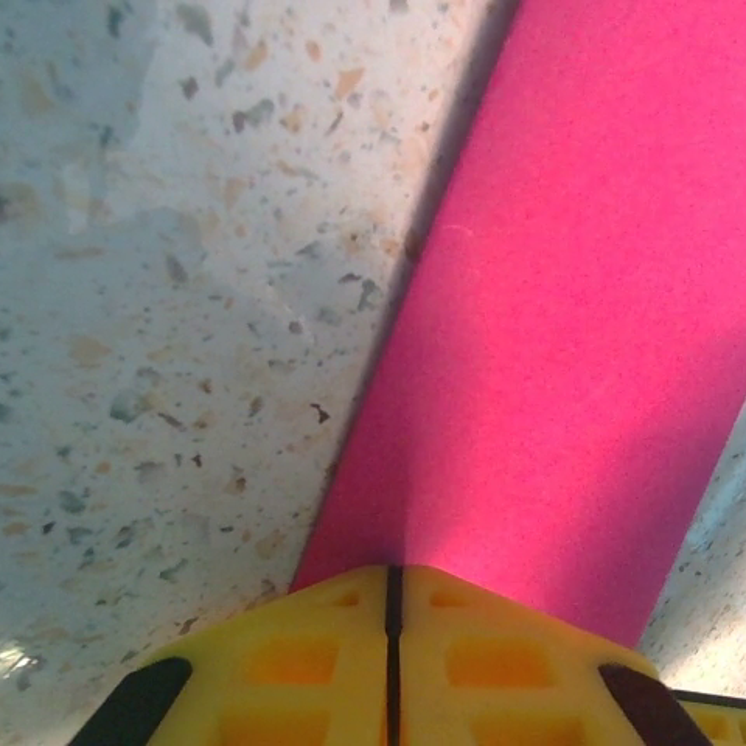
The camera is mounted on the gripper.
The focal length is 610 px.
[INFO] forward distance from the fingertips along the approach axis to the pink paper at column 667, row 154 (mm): 23
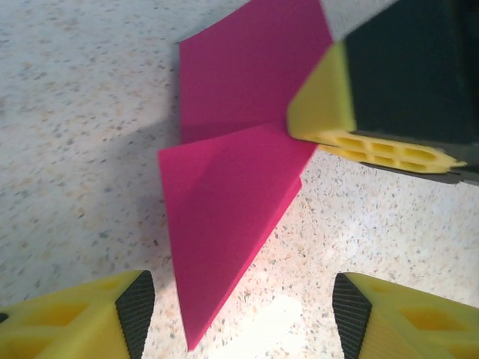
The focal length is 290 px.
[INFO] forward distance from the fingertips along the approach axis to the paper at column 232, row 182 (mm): 54
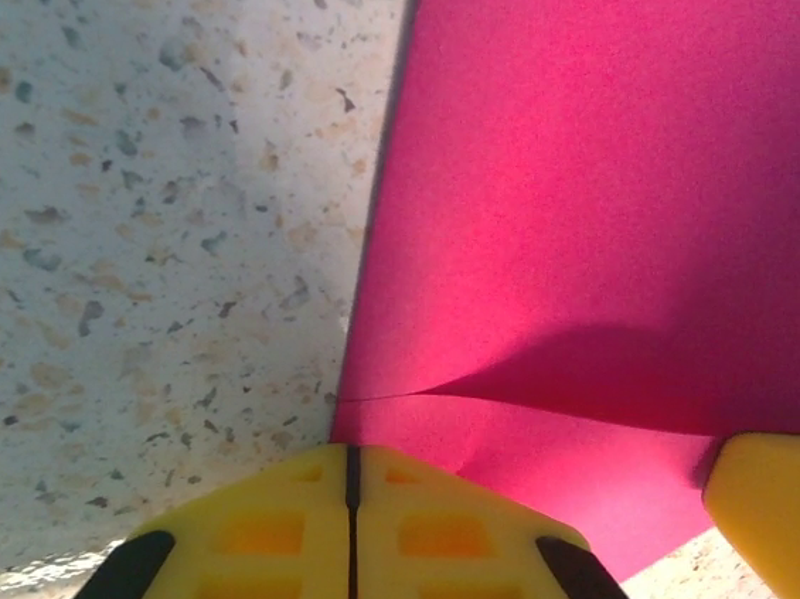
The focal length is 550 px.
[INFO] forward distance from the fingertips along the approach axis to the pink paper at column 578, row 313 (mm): 20
